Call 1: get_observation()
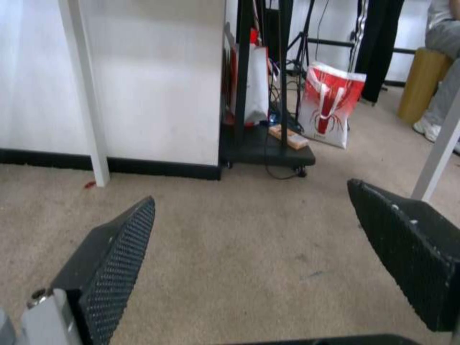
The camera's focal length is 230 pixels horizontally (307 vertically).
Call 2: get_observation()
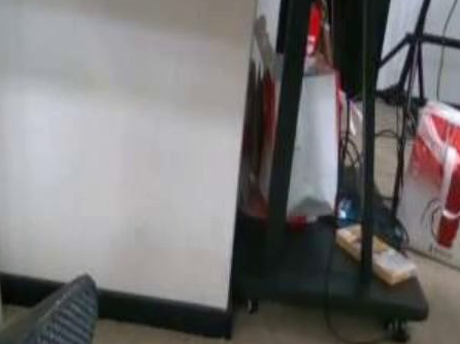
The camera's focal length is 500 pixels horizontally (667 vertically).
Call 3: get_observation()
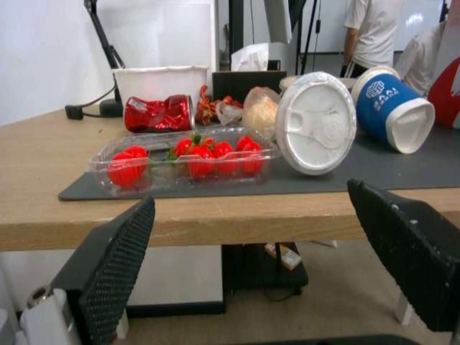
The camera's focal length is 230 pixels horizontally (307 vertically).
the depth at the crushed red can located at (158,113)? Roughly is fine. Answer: It's 432 millimetres away.
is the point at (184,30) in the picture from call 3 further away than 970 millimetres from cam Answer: No
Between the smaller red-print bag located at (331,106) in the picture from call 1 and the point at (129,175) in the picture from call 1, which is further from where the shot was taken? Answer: Probably the smaller red-print bag located at (331,106) in the picture from call 1.
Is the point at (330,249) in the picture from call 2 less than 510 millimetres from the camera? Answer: No
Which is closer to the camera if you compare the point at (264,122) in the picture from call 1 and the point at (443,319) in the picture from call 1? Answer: Going with the point at (443,319) in the picture from call 1.
